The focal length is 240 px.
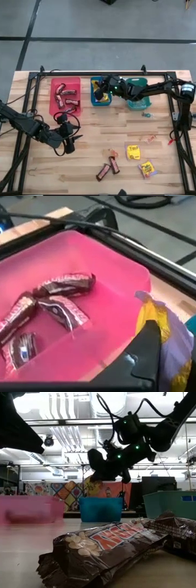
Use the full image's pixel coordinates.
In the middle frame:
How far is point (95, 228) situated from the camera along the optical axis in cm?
47.3

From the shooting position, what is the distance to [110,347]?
262 millimetres

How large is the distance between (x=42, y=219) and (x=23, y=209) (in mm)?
3227

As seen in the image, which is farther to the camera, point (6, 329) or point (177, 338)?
point (6, 329)

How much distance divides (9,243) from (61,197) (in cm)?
331.8

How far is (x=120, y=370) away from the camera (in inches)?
2.44

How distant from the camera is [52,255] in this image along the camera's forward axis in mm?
382

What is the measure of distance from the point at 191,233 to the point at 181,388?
2.207m

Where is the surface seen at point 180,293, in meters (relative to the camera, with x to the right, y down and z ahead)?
(0.109, 0.000, 0.305)

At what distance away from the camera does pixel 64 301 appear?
12.28 inches

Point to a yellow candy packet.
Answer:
(163, 344)

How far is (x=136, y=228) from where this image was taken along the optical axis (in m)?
2.401

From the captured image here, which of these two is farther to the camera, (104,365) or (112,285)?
(112,285)

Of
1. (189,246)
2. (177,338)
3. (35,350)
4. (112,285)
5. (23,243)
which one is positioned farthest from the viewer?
(189,246)

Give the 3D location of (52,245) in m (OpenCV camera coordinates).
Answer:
(-0.065, -0.071, 0.373)

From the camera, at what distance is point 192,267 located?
1.686 metres

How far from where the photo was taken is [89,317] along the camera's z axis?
1.048ft
